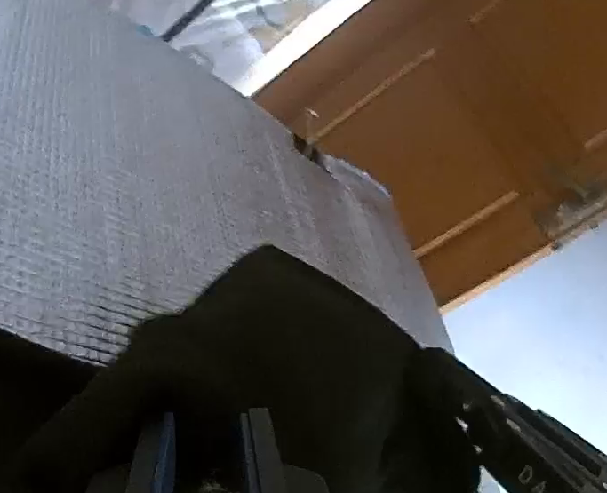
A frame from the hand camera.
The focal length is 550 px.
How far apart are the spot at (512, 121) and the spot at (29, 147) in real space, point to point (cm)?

124 cm

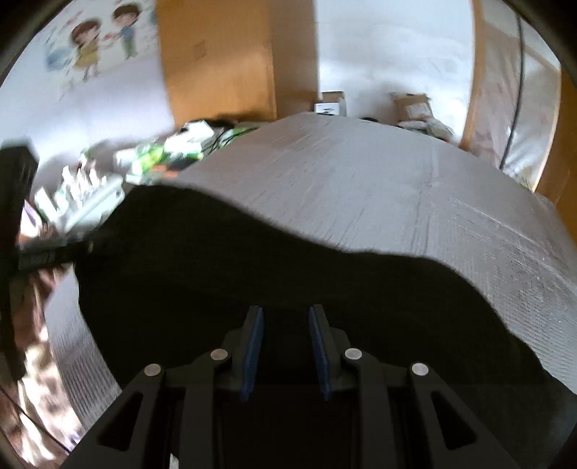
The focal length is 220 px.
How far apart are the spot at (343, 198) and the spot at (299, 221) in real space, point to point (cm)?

7 cm

